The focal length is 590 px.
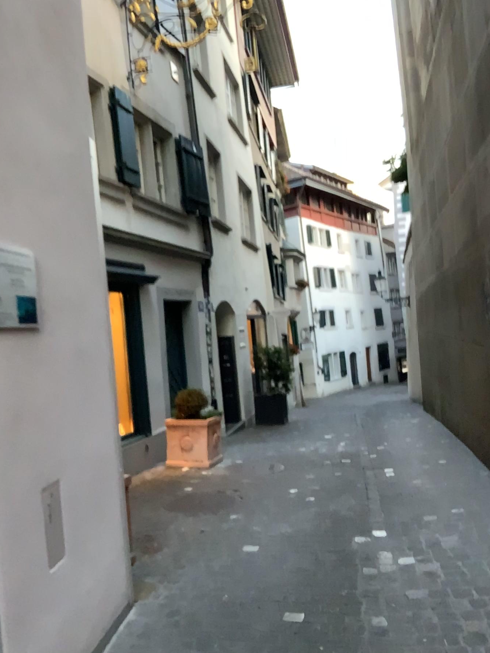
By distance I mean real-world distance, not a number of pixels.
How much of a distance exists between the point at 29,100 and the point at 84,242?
0.74 metres

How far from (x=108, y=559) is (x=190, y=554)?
1.01 metres

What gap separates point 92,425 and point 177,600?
3.58 ft

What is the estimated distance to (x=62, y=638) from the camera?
7.45ft

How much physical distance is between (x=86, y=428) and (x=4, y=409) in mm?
729

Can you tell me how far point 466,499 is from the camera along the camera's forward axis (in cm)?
471

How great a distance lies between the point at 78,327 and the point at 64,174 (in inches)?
28.2

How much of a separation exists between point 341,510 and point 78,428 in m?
2.64

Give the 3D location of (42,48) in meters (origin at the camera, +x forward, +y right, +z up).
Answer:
(2.58, -0.90, 1.23)

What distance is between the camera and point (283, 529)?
4163mm

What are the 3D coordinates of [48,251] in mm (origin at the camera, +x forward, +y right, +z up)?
(2453, -826, 318)

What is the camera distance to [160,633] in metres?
2.77

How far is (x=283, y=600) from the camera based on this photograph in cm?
303

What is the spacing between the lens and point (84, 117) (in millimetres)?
2980

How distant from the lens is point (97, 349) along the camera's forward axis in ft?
9.30

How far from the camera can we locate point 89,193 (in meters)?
3.02

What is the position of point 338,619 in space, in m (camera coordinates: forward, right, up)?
(2.80, 0.44, -1.39)

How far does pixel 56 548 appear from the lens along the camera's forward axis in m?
2.30
